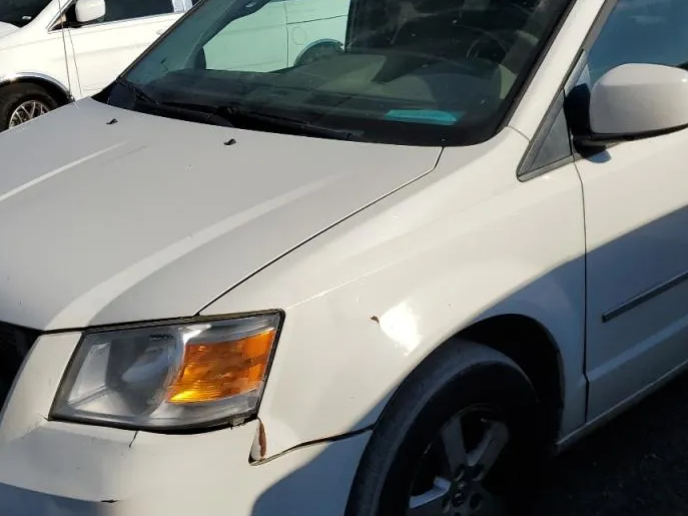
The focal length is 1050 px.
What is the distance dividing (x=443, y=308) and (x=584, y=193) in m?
0.63

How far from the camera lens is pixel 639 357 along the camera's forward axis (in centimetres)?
320

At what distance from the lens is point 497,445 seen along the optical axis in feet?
9.19

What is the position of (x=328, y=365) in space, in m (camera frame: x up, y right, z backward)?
(-0.23, -0.03, -2.29)

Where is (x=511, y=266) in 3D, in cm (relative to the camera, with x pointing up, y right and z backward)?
(-2, 43, -266)

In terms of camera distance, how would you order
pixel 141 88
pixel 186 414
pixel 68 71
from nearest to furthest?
pixel 186 414 < pixel 141 88 < pixel 68 71

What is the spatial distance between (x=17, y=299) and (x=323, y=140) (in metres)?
0.93

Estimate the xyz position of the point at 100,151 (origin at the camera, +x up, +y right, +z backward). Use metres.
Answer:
(0.31, -0.70, -3.13)

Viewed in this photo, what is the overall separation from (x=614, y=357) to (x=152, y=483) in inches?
60.3

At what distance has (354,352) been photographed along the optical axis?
7.62ft

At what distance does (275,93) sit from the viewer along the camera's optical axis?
128 inches

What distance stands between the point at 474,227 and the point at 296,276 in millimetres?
526

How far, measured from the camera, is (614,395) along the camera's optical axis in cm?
317

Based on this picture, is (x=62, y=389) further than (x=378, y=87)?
No

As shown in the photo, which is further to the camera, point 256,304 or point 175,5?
point 175,5

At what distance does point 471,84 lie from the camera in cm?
294

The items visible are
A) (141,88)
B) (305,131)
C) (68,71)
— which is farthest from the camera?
(68,71)

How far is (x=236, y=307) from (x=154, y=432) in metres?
0.30

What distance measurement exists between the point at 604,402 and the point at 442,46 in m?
1.18

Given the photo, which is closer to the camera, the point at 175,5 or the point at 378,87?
the point at 378,87

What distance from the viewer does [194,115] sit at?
3273mm

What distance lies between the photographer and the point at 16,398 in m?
2.29

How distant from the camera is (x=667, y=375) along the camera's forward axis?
11.2 ft
